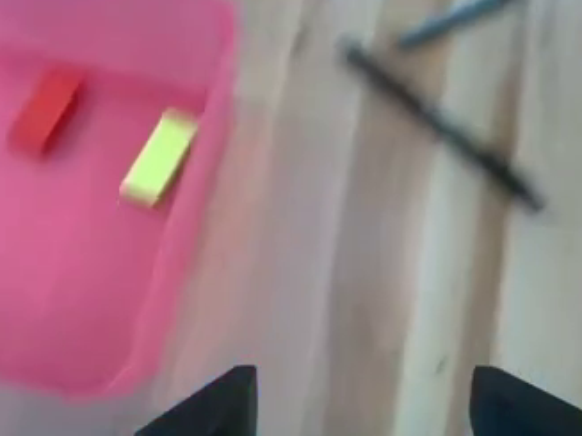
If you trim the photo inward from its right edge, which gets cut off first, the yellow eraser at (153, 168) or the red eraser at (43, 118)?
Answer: the yellow eraser
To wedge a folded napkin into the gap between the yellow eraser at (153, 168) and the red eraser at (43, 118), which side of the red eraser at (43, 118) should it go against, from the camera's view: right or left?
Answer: right
